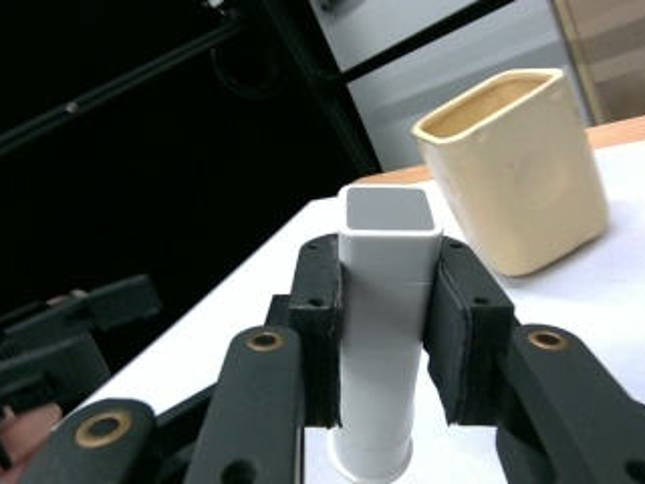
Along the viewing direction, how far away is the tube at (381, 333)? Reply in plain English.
In camera coordinates, the tube at (381, 333) has a depth of 9.5 centimetres.

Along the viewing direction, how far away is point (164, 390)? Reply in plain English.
In camera coordinates, point (164, 390) has a depth of 43.1 centimetres.

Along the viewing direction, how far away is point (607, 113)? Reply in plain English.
In camera coordinates, point (607, 113) has a depth of 131.3 centimetres.

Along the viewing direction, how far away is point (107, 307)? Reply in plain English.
In camera coordinates, point (107, 307) has a depth of 27.7 centimetres.

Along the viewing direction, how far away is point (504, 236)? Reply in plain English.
In camera coordinates, point (504, 236) has a depth of 26.0 centimetres.

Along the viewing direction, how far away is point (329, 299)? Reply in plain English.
In camera coordinates, point (329, 299) has a depth of 7.6 centimetres.

